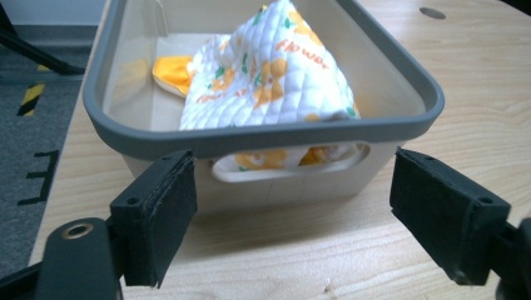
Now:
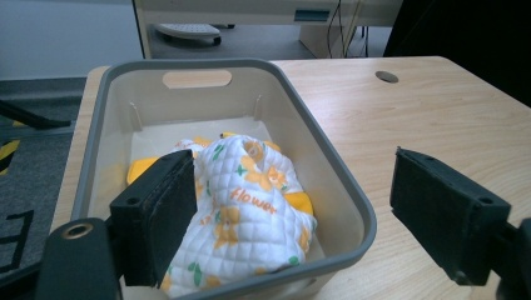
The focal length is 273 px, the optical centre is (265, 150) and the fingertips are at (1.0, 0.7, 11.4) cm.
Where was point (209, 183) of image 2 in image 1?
[247, 53]
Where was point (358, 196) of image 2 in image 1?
[416, 72]
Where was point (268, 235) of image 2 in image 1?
[322, 84]
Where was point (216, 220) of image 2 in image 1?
[254, 86]
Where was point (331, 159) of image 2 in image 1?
[375, 36]
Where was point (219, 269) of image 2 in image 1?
[260, 123]
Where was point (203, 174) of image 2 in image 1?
[238, 53]
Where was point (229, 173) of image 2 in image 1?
[274, 28]
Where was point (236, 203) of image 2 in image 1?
[283, 53]
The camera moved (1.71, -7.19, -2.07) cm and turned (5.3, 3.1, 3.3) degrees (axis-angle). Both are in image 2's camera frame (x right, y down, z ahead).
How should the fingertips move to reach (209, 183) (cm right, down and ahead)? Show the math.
In image 1: (247, 53)
Lens distortion: small
Without the rotation = (247, 53) rotated by (-5.3, -3.1, -3.3) degrees = (228, 82)
Disparity in y = 82 - 183 = -101 px
Pixels from centre = 82 - 150 = -68 px
Depth = (focal length * move down - pixels from centre * move ahead) / disparity = (273 * (-7.19) - (-68) * (-2.07)) / (-101) = (-1962.87 - 140.76) / (-101) = -2103.63 / (-101) = 20.8 cm
Right of the camera = (x - centre x) * depth / focal length = (209 - 265) * 20.8 / 273 = -4.3 cm
Down from the camera = (y - centre y) * depth / focal length = (183 - 150) * 20.8 / 273 = 2.5 cm
From the fingertips = (right, down, depth) - fingertips = (-4.3, 2.5, 20.8) - (1.0, 0.7, 11.4) = (-5.3, 1.8, 9.4) cm
Is that point where the fingertips would close? no
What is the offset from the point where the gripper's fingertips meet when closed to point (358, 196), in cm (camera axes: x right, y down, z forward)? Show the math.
In image 1: (416, 72)
Lens distortion: small
Without the rotation = (416, 72) rotated by (-5.3, -3.1, -3.3) degrees = (390, 93)
Disparity in y = 93 - 196 = -103 px
Pixels from centre = 93 - 150 = -57 px
Depth = (focal length * move down - pixels from centre * move ahead) / disparity = (273 * (-7.19) - (-57) * (-2.07)) / (-103) = (-1962.87 - 117.99) / (-103) = -2080.86 / (-103) = 20.2 cm
Right of the camera = (x - centre x) * depth / focal length = (358 - 265) * 20.2 / 273 = 6.9 cm
Down from the camera = (y - centre y) * depth / focal length = (196 - 150) * 20.2 / 273 = 3.4 cm
From the fingertips = (right, down, depth) - fingertips = (6.9, 3.4, 20.2) - (1.0, 0.7, 11.4) = (5.9, 2.7, 8.8) cm
Is that point where the fingertips would close? no
